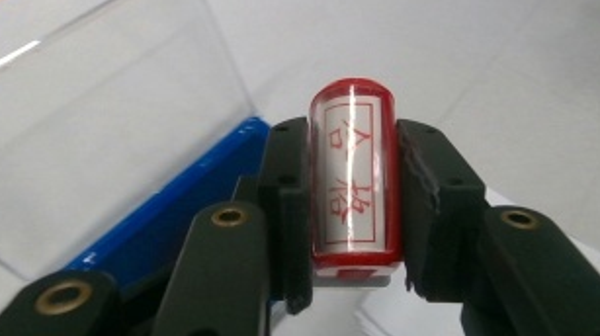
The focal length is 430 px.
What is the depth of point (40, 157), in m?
0.193
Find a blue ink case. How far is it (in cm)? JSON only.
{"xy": [174, 200], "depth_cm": 21.1}
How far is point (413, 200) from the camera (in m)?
0.095
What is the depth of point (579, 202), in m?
0.236
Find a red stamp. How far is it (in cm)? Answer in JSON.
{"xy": [354, 178], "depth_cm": 10.0}
